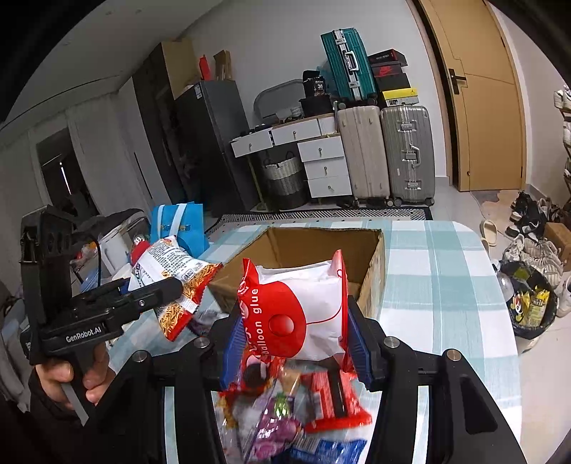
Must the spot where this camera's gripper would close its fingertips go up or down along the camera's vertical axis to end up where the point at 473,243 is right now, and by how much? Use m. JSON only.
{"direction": "up", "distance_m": 0.044}

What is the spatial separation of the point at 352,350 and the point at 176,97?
304.1 centimetres

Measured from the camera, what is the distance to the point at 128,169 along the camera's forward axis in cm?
277.3

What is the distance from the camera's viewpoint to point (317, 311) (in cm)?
9.7

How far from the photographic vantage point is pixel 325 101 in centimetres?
156.9

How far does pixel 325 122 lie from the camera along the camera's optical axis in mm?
1644

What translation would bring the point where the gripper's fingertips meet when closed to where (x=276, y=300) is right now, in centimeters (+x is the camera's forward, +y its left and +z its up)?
(-3.1, 1.0, 1.2)

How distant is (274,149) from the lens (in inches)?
86.55

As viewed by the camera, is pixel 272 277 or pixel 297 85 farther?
pixel 297 85

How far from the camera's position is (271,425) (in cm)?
15.8

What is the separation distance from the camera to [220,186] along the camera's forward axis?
2455 millimetres

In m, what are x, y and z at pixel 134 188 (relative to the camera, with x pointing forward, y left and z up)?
(2.928, 2.793, 1.003)

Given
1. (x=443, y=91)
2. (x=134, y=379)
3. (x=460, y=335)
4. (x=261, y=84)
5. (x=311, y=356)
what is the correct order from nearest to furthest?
(x=134, y=379) → (x=311, y=356) → (x=460, y=335) → (x=443, y=91) → (x=261, y=84)

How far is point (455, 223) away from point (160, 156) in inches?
138.47

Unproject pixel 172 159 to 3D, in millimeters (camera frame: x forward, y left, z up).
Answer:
(2595, 1757, 1260)

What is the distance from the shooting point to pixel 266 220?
2.197 metres

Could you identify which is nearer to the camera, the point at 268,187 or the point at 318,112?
the point at 318,112

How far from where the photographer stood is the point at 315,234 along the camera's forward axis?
37.6cm

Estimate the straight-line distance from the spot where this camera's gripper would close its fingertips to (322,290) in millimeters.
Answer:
37

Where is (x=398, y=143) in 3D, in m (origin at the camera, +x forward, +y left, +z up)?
(1.466, -0.818, 0.826)

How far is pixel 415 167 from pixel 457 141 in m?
0.787

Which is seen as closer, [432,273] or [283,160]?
[432,273]

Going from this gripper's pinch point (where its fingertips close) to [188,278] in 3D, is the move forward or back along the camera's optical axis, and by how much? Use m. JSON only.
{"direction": "forward", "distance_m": 0.074}

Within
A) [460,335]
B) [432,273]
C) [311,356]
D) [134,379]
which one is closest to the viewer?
[134,379]

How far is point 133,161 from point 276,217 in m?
2.891

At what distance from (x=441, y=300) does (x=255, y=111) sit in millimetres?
2720

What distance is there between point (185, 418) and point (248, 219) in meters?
2.387
